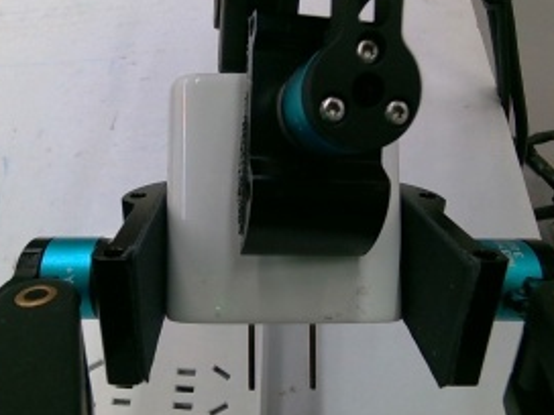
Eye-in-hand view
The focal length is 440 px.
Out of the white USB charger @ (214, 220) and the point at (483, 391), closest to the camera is the white USB charger @ (214, 220).
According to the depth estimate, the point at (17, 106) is 29 cm from the camera.
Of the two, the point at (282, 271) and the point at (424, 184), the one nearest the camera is the point at (282, 271).
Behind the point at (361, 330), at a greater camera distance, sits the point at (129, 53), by 10 cm.
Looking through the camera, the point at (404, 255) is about 9 cm away.
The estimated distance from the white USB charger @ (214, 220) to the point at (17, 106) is 28 cm.
